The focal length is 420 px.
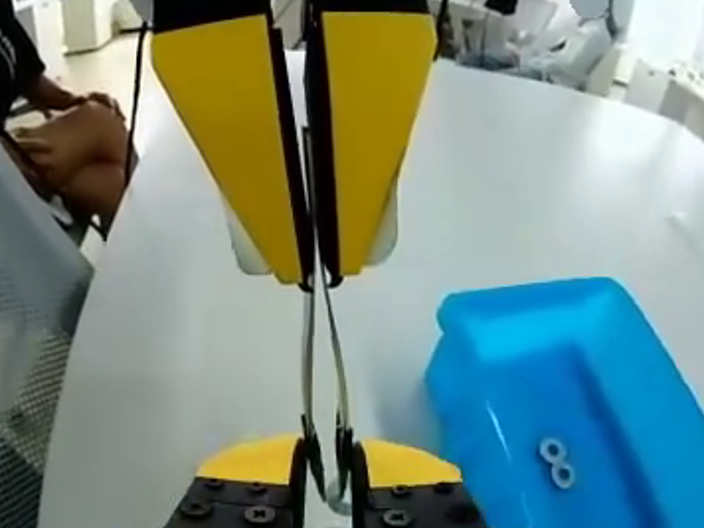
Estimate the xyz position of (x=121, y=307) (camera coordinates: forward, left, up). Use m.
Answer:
(0.214, 0.132, -0.026)

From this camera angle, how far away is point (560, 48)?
69.61 inches

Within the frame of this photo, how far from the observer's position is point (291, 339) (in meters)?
0.219

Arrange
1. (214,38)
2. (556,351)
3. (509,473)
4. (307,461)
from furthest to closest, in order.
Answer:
(556,351) → (509,473) → (307,461) → (214,38)

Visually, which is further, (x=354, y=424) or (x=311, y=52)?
(x=354, y=424)

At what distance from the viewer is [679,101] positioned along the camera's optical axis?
2.113 m

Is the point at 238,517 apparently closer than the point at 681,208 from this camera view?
Yes

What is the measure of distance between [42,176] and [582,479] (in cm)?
83.0

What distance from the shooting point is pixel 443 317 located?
176mm

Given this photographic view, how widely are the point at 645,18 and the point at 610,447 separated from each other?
16.013 ft

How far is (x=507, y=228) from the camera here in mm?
323

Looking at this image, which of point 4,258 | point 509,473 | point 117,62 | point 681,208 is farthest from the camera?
point 117,62

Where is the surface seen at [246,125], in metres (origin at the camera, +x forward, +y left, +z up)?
(0.061, 0.016, 0.022)

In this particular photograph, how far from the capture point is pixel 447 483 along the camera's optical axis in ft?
0.268

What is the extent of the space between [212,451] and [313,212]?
141 millimetres

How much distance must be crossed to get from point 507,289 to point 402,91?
147mm

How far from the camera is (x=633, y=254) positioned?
0.325 m

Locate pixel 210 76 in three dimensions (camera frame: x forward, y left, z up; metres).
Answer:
(0.059, 0.022, 0.030)

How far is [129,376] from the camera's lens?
183 mm

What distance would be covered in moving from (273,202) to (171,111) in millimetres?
427

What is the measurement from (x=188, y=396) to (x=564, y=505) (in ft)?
0.622

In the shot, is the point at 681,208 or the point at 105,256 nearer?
the point at 105,256

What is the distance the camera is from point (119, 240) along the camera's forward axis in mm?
254
